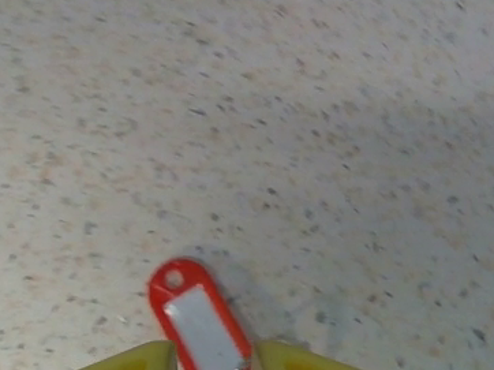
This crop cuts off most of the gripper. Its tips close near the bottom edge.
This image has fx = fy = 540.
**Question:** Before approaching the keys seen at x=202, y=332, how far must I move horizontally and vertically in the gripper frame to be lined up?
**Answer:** Left by 3 millimetres, then down by 51 millimetres.

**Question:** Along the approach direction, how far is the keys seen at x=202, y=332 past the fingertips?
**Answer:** Around 64 millimetres.

